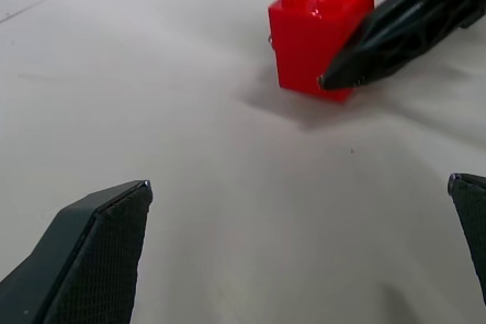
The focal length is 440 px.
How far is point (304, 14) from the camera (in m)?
0.157
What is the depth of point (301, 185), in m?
0.156
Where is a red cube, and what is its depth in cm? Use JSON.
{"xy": [320, 34], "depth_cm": 15.9}
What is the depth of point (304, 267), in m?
0.131
